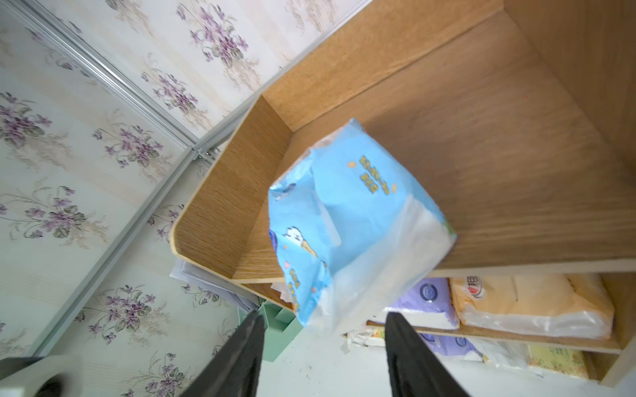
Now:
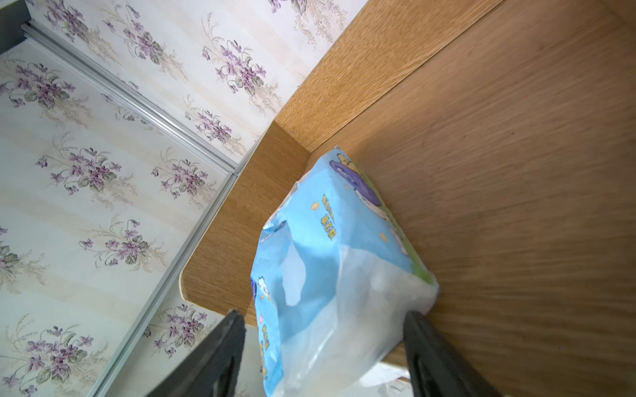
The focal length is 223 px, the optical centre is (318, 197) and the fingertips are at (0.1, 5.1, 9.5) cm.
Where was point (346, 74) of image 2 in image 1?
[340, 62]
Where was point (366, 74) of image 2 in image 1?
[357, 66]
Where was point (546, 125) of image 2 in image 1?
[499, 116]
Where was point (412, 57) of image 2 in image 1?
[398, 58]
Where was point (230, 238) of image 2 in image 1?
[221, 199]
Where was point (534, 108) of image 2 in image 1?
[491, 105]
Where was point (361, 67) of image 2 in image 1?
[355, 58]
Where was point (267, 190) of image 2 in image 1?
[254, 160]
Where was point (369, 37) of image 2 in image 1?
[366, 33]
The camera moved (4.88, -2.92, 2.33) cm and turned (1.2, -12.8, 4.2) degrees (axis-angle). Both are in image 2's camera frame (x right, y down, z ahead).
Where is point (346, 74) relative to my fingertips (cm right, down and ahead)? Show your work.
Match in image 1: (340, 62)
Lens distortion: small
With the camera's turn undone = (340, 62) rotated by (-1.2, 12.8, -4.2) degrees = (381, 60)
Shift in x = 381 - 346 = 35 px
Pixels from centre = 381 - 318 = 63 px
Depth = (focal length * move right - pixels from centre * move ahead) / shift = (223 * 4.88 - 63 * 2.33) / 35 = (1088.24 - 146.79) / 35 = 941.45 / 35 = 26.9 cm
Right of the camera: about 3.4 cm
Down from the camera: about -13.8 cm
From the fingertips = (right, down, depth) - fingertips = (3.4, -13.8, 26.9) - (0.1, 5.1, 9.5) = (3.3, -18.9, 17.4) cm
If I closed now, would that point be between the fingertips? no
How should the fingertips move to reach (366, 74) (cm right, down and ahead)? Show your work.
Match in image 1: (357, 66)
Lens distortion: small
With the camera's turn undone = (357, 66) rotated by (-1.2, 12.8, -4.2) degrees = (400, 60)
Shift in x = 400 - 366 = 34 px
Pixels from centre = 400 - 318 = 82 px
Depth = (focal length * move right - pixels from centre * move ahead) / shift = (223 * 4.88 - 82 * 2.33) / 34 = (1088.24 - 191.06) / 34 = 897.18 / 34 = 26.4 cm
Right of the camera: about 5.6 cm
Down from the camera: about -13.5 cm
From the fingertips = (right, down, depth) - fingertips = (5.6, -13.5, 26.4) - (0.1, 5.1, 9.5) = (5.5, -18.6, 16.9) cm
If I closed now, would that point be between the fingertips? no
